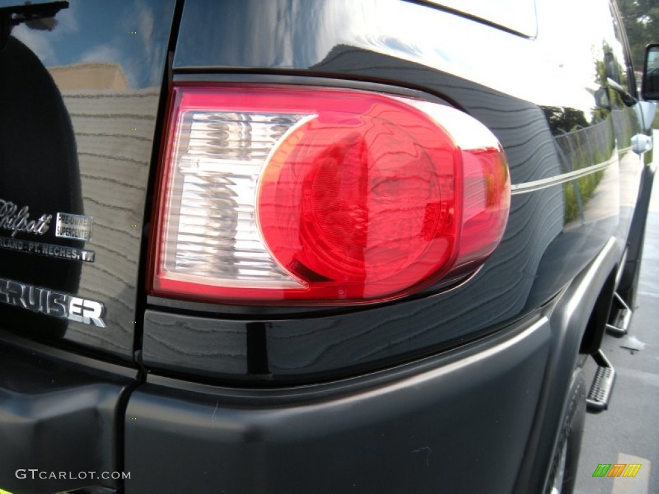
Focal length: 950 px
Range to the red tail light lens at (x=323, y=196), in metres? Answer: 0.896 metres
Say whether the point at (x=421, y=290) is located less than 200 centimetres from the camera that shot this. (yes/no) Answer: yes
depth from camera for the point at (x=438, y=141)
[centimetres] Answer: 90.4 centimetres
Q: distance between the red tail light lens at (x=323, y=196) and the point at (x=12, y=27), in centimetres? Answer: 37.2 centimetres
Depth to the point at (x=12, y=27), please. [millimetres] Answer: 972 millimetres
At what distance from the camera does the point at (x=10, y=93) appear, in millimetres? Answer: 979 millimetres
